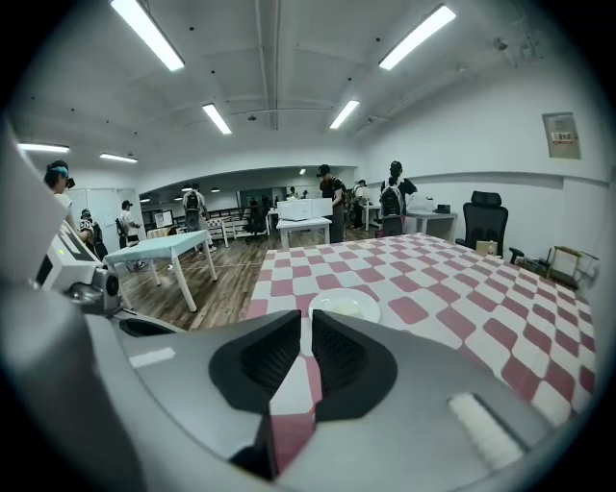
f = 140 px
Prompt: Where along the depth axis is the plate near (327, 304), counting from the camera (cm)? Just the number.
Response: 32.4

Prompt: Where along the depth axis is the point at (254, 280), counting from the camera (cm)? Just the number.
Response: 191.7

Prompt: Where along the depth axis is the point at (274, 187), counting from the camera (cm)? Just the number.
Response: 506.7

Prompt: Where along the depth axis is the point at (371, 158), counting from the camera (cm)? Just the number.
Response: 398.5

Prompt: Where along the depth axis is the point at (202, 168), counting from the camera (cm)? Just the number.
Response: 359.9

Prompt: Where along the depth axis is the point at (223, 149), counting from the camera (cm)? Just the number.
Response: 358.2

